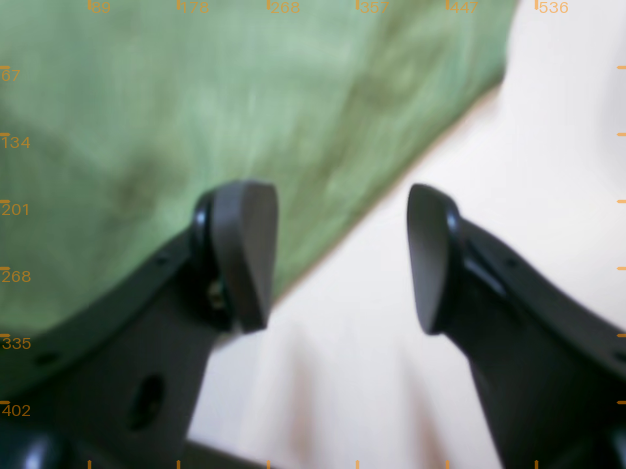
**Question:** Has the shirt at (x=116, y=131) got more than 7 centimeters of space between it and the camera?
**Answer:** Yes

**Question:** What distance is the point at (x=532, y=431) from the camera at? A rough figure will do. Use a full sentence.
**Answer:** The z-distance from the camera to the point at (x=532, y=431) is 6 centimeters.

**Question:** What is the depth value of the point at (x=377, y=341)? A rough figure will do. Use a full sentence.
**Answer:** Measured from the camera, the point at (x=377, y=341) is 18 centimeters away.

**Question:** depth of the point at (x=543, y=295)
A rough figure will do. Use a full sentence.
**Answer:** The camera depth at the point at (x=543, y=295) is 6 centimeters.

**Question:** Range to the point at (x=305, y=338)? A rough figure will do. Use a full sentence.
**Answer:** Looking through the camera, the point at (x=305, y=338) is about 17 centimeters away.

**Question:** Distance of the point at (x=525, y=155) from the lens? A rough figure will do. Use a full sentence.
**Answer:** Looking through the camera, the point at (x=525, y=155) is about 19 centimeters away.

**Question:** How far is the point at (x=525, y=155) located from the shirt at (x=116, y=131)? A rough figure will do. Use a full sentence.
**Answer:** The real-world distance between the point at (x=525, y=155) and the shirt at (x=116, y=131) is approximately 20 centimeters.

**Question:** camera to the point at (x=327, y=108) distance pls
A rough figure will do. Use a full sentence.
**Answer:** Relative to the camera, the point at (x=327, y=108) sits at a depth of 17 centimeters.

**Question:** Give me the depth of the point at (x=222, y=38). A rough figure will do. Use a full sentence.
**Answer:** The camera is separated from the point at (x=222, y=38) by 17 centimeters.

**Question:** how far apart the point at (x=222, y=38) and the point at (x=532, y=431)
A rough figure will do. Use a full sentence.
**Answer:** distance from the point at (x=222, y=38) to the point at (x=532, y=431) is roughly 18 centimeters

